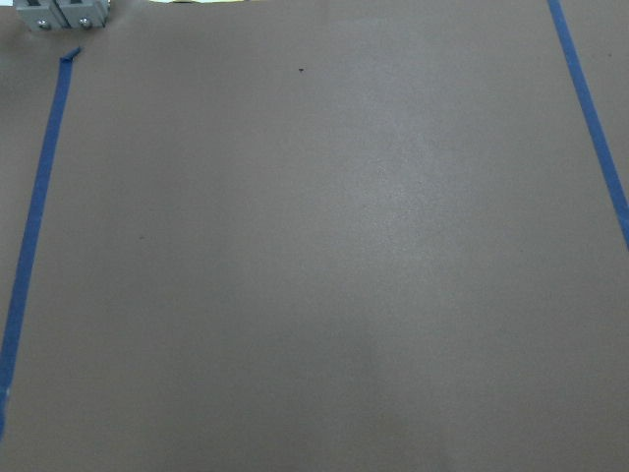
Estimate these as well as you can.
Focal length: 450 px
Length of the straight line joining the surface at x=98, y=27 and the surface at x=169, y=98, in mm?

Approximately 98 mm

Compare the depth of the surface at x=292, y=346 and the surface at x=281, y=175; which is closer to the camera?

The surface at x=292, y=346

Depth check: which is nearer the camera, the surface at x=352, y=361 or the surface at x=284, y=201?

The surface at x=352, y=361

How long would a straight line from the surface at x=281, y=175 to the surface at x=58, y=286 be, in mm?

Approximately 161 mm

Estimate how far from the lens the surface at x=169, y=98 is. Answer in mm.

Approximately 347 mm

depth of the surface at x=58, y=286
Answer in mm.

Approximately 287 mm

